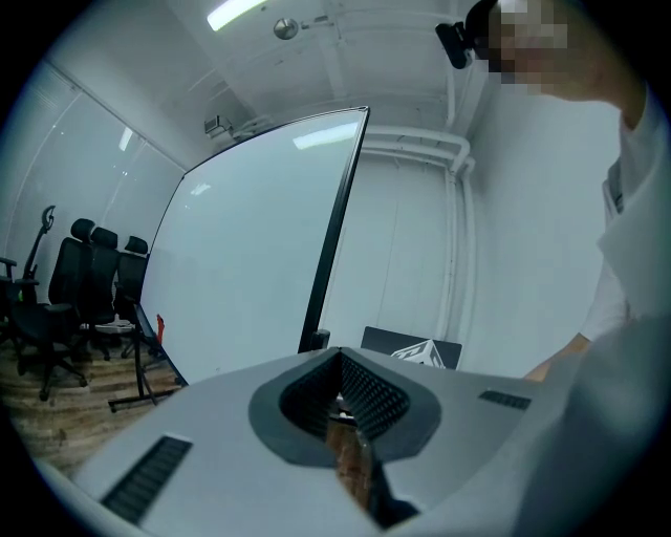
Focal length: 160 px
Compute the depth difference, the spot at pixel (412, 154) minus the spot at pixel (457, 336). (Unit: millimeters)
349 millimetres

Estimate the distance that separates the board near (252, 242) and the spot at pixel (468, 313). (Unit: millimeters)
1502 millimetres

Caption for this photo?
Fisheye view of a room with a whiteboard

How far does the spot at pixel (414, 206) lie from the point of view of this shot? (Unit: millimeters)
1397 millimetres

I'd like the distance from the camera to the board near (252, 242). (Unit: millimeters)
311 millimetres

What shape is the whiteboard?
The whiteboard is rectangular, though the lens makes its edges look curved.

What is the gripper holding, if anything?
I can't tell whether the gripper is holding anything, though a brown, rough-looking piece is visible near the bottom centre.

